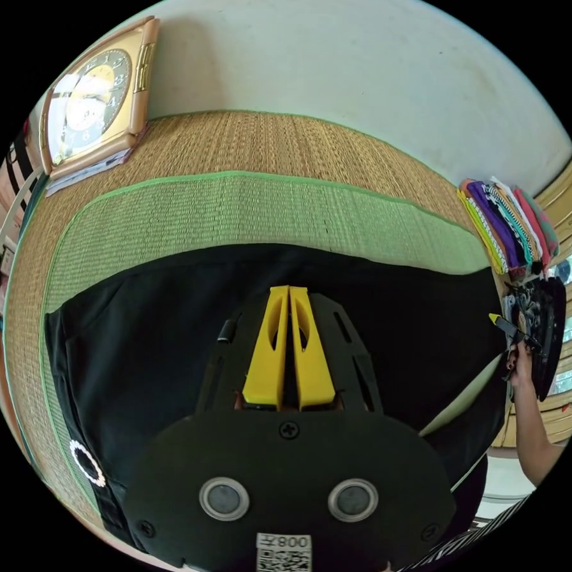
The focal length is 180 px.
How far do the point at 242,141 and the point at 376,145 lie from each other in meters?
0.361

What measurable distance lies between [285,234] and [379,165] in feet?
1.061

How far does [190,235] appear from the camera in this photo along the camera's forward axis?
185 mm

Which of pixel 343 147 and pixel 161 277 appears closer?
pixel 161 277

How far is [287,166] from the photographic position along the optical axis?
0.251 metres

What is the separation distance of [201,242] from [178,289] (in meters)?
0.058

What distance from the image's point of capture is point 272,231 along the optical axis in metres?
0.205

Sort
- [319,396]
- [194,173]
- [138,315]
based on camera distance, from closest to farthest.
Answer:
[319,396] < [138,315] < [194,173]

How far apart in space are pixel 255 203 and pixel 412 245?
259 millimetres

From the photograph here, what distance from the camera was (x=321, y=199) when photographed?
0.782 feet

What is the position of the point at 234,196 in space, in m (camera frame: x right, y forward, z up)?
(-0.066, 0.211, 0.117)

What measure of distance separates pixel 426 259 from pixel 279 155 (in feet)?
1.015

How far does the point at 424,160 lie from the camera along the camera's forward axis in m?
0.413

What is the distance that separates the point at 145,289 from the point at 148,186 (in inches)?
6.48

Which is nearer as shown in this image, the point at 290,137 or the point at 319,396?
the point at 319,396

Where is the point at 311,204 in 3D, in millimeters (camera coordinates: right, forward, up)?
(34, 231, 112)

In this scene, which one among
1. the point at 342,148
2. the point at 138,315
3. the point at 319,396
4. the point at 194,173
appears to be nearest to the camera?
the point at 319,396

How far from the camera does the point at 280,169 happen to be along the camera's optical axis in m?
0.247

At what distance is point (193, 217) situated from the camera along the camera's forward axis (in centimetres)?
19.3

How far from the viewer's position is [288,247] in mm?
198

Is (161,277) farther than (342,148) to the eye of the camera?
No

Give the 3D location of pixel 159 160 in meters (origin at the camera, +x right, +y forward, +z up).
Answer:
(-0.217, 0.217, 0.218)

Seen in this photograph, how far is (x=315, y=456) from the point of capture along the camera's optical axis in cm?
3.7
